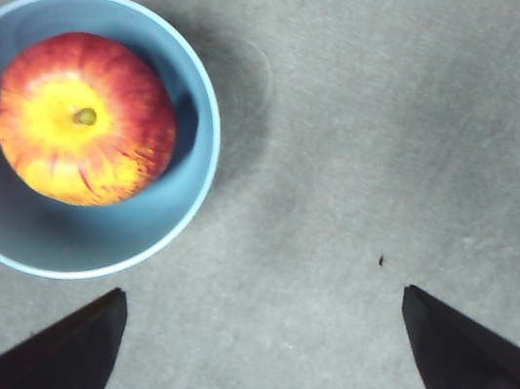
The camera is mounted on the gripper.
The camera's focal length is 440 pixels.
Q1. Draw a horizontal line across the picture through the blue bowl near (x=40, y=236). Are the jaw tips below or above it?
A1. below

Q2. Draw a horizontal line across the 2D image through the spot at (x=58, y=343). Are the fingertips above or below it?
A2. above

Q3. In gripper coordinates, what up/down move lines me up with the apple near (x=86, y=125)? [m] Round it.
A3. up 0.03 m

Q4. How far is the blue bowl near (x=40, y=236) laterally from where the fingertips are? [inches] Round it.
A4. left 4 in

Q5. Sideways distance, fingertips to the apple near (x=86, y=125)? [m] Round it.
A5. left 0.07 m

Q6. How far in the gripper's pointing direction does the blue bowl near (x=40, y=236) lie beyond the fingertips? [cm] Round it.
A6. 8 cm

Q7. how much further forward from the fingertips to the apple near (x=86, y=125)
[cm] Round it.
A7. 7 cm

